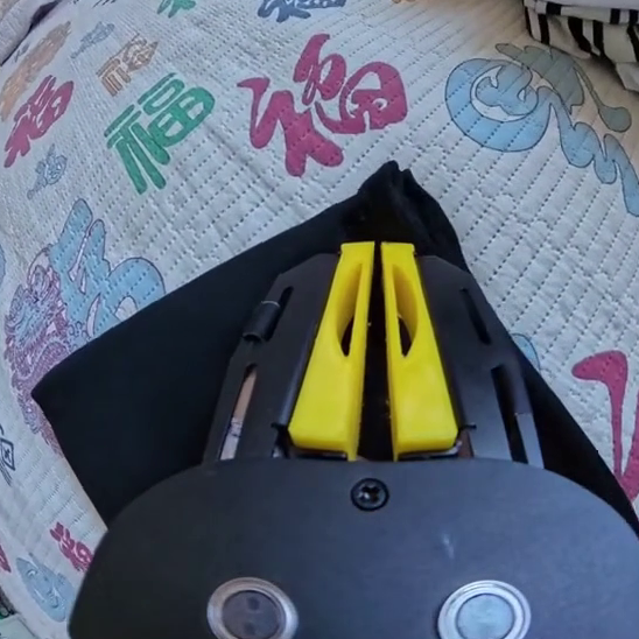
What's the camera depth reading for the spot at (268, 142) in mm? Roughly is fine.

211

Would you say the spot at (577, 420) sits under 80 millimetres away from the camera?

No.

I'm wondering how far the spot at (268, 142) is from the spot at (577, 420). Answer in mm. Roughly is fine.

284

Between the spot at (507, 282) and the spot at (103, 273), which is further from where the shot was taken?

spot at (103, 273)

Hey, which is nearer the camera, the spot at (455, 138) or the spot at (250, 75)?

spot at (455, 138)

